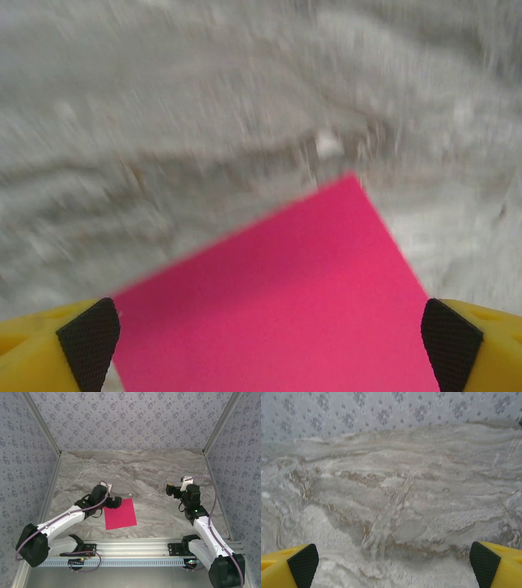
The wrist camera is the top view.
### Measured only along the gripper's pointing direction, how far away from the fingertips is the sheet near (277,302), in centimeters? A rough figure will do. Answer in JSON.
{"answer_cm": 8}

